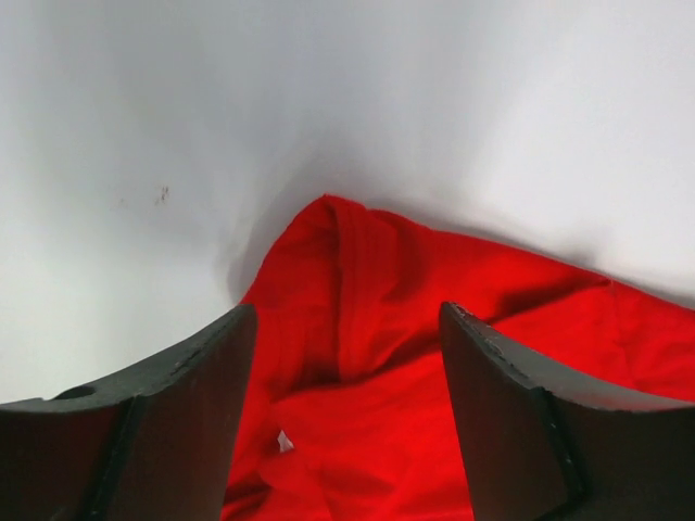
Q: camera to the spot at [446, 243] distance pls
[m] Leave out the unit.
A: 0.174
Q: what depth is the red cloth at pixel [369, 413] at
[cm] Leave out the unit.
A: 20.6
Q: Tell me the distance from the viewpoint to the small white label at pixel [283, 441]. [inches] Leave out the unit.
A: 8.8
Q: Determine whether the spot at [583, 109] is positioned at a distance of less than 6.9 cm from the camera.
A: no
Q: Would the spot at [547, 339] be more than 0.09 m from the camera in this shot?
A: yes
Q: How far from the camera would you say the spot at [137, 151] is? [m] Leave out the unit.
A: 0.150
